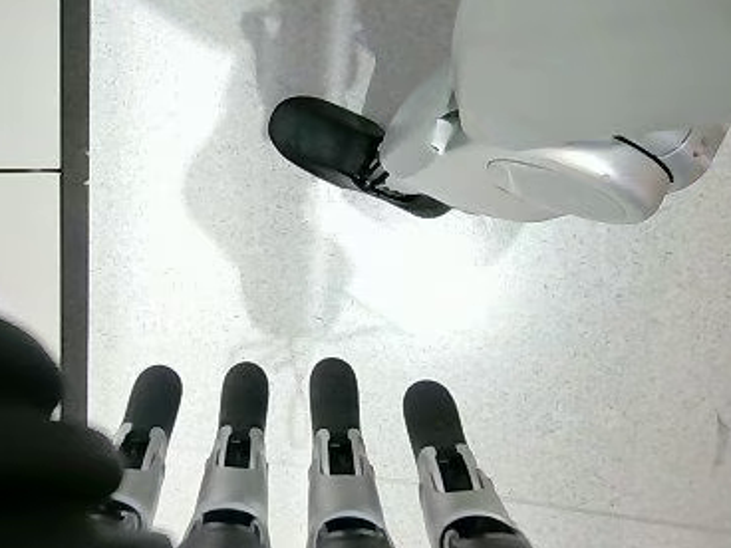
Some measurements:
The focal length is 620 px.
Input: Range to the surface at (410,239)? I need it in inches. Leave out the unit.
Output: 24.2
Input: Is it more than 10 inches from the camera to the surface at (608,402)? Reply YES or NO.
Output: YES
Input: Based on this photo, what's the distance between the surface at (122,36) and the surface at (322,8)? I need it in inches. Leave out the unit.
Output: 7.7
